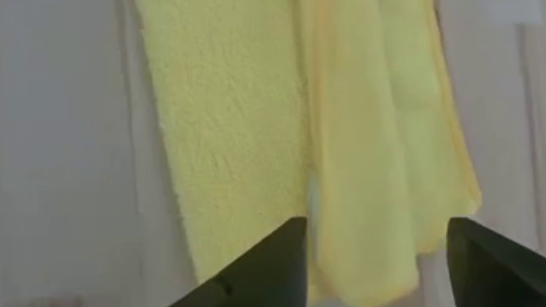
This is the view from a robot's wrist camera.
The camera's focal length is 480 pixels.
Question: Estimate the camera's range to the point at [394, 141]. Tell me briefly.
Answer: I'd say 20.9 cm.

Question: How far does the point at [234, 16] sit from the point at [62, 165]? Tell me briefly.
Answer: I'd say 8.9 cm.

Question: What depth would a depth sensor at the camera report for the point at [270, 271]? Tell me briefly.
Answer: It's 7.7 cm away.

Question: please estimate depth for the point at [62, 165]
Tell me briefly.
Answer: Somewhere near 18.4 cm.

